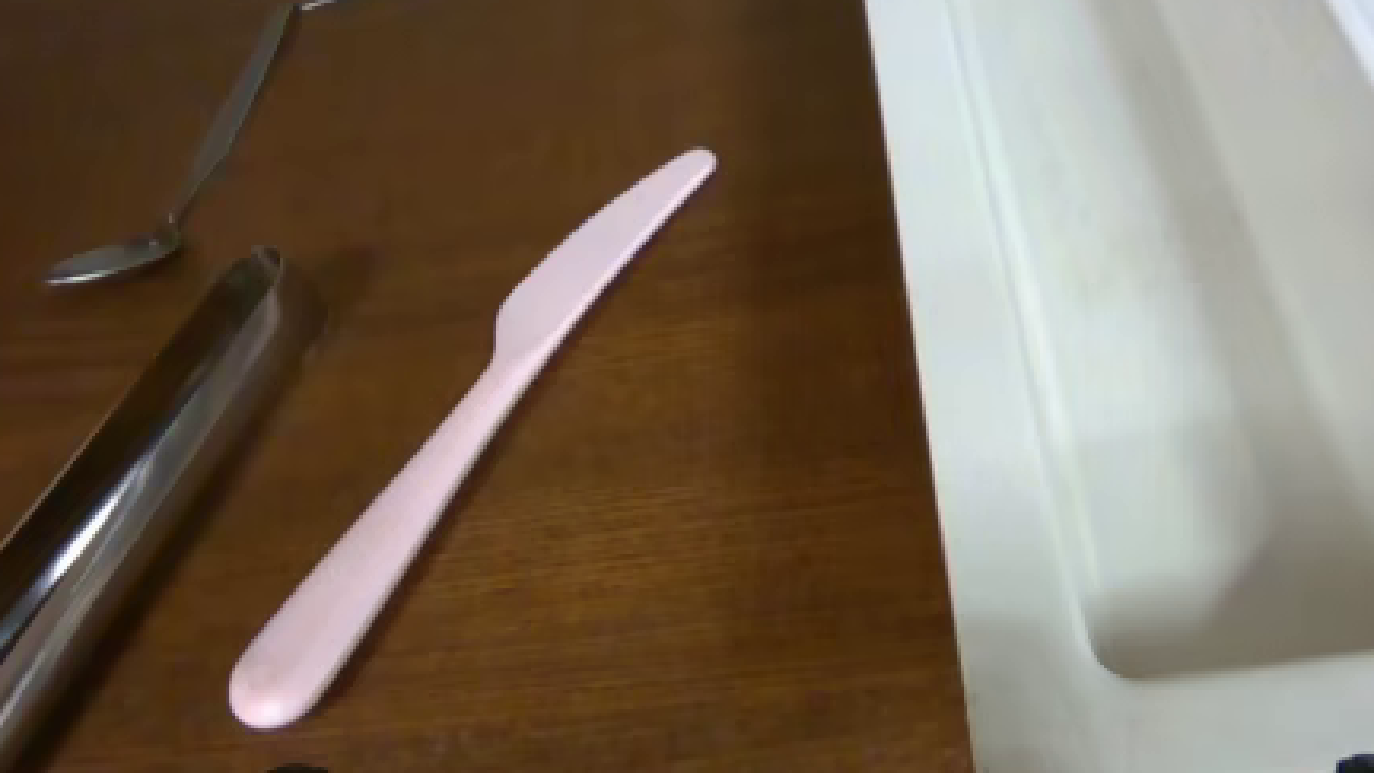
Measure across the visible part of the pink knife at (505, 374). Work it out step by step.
Real span ~ 16.4 cm
Edges: (245, 723), (656, 172)
Span in pixels = sqrt((656 - 245)**2 + (723 - 172)**2) = 687 px
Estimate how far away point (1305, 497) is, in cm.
20.2
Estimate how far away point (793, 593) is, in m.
0.211
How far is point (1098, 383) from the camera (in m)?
0.223
